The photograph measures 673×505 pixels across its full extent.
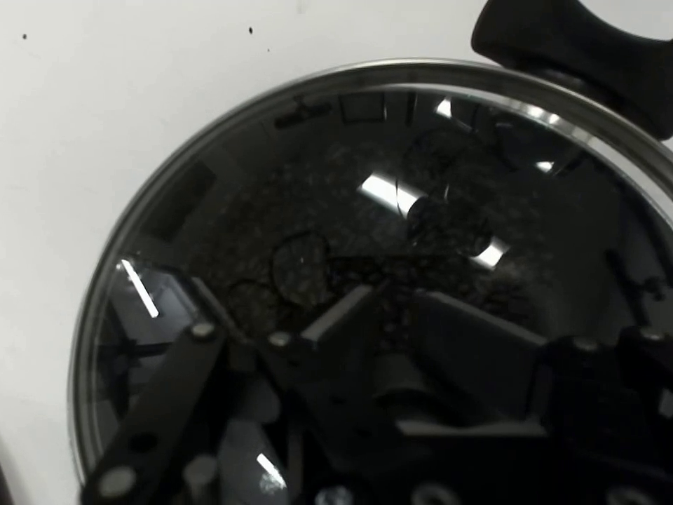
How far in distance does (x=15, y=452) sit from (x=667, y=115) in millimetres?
395

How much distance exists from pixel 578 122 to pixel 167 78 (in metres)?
0.22

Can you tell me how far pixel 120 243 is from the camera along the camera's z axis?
8.25 inches

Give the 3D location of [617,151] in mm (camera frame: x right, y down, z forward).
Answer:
(99, -36, 192)

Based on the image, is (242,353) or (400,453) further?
(242,353)

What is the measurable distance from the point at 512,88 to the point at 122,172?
0.734ft

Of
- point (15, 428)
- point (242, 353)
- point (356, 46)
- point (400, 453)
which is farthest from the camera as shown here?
point (15, 428)

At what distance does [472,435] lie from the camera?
100 millimetres

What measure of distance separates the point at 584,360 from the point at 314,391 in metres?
0.06

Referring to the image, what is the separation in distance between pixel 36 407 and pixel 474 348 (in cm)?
30.6

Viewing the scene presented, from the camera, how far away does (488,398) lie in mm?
112

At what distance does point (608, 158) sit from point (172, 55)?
0.24 meters

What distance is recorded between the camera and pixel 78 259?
12.20 inches

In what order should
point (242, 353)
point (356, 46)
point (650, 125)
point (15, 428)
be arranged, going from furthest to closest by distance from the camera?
point (15, 428), point (356, 46), point (650, 125), point (242, 353)

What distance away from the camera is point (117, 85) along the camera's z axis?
0.30m

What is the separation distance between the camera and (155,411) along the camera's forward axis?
9.7cm

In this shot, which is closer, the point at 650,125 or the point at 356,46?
the point at 650,125

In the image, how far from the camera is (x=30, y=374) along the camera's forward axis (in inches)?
12.50

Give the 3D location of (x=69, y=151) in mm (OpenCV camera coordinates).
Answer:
(-164, -62, 304)

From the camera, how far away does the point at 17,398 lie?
319 millimetres

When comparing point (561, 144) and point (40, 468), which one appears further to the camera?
point (40, 468)

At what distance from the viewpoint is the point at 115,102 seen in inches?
11.85

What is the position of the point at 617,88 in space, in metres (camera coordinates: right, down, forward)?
(0.098, -0.057, 0.189)
